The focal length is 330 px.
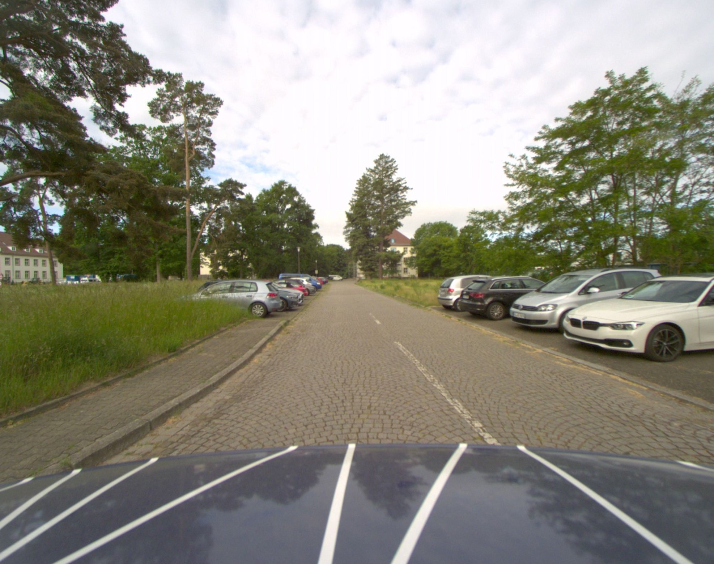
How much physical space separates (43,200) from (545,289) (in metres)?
68.5

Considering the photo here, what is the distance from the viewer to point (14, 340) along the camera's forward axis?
4.56 m

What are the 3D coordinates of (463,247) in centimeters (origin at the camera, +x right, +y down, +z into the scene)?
(2253, -739, 7011)

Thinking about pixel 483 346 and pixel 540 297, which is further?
pixel 540 297

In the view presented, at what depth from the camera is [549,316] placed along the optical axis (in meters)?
8.17

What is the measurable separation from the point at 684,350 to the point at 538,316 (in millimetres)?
2929

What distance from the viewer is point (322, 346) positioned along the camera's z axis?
8046mm

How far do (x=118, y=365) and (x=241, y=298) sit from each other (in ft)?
23.8

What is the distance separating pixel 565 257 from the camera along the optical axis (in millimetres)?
16663

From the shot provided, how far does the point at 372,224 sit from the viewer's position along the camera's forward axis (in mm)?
77393

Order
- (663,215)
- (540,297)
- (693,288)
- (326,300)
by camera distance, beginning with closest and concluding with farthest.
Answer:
(693,288)
(540,297)
(663,215)
(326,300)

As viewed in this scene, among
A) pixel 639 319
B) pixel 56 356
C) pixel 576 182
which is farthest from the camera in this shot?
pixel 576 182

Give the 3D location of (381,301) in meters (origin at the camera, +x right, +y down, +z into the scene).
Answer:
(1.51, 1.19, 20.47)

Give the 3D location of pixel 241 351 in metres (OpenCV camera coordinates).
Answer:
(-2.54, 1.53, 7.19)

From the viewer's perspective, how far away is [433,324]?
11.2 metres

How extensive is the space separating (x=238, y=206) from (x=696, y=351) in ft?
199

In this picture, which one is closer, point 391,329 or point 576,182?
point 391,329

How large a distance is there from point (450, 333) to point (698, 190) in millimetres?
17572

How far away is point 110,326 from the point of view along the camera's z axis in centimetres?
572

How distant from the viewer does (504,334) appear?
9409 mm

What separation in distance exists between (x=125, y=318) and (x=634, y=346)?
8.97m

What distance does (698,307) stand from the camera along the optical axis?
5.85m

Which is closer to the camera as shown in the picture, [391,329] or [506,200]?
[391,329]
